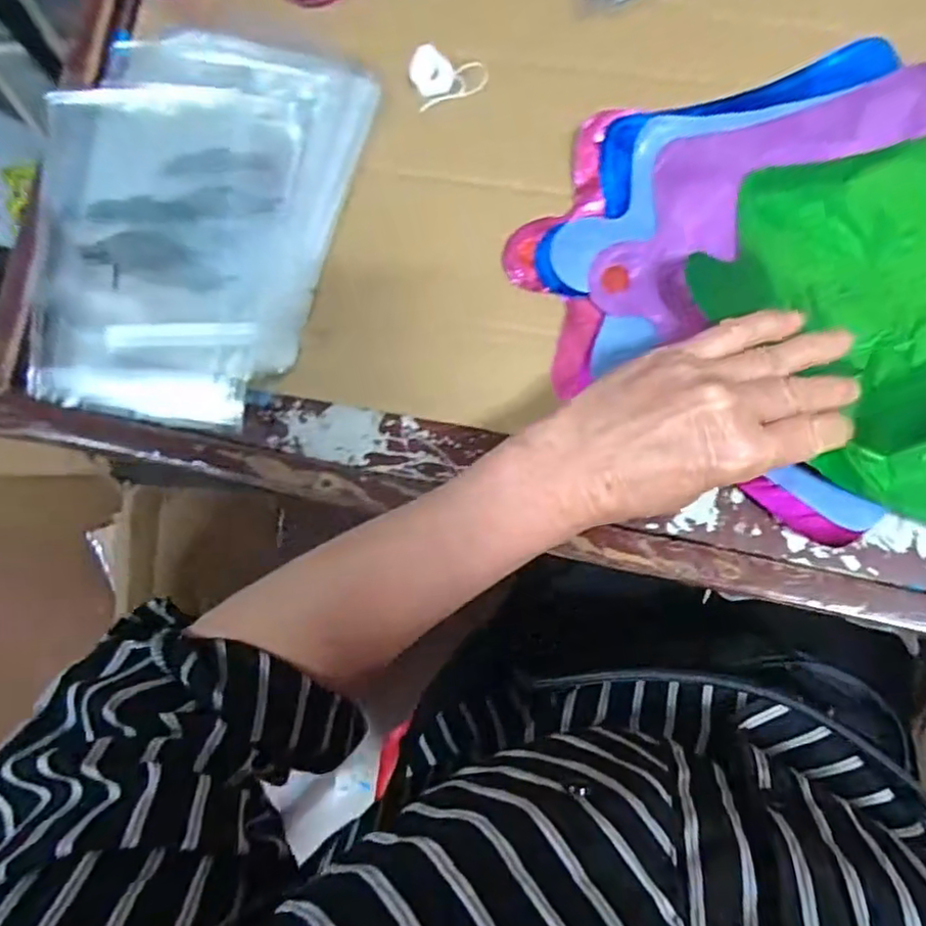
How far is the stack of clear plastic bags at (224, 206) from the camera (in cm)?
38.7
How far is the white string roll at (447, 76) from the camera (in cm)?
38.0
